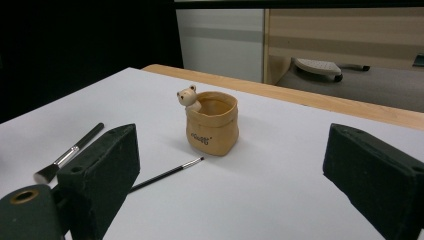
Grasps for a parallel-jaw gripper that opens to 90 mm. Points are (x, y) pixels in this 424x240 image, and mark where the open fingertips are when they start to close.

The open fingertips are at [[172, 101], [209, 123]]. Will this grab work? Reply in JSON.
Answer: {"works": true}

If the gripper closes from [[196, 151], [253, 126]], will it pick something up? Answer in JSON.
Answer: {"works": false, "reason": "slips"}

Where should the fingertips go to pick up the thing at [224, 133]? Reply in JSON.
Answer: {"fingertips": [[176, 110], [231, 92]]}

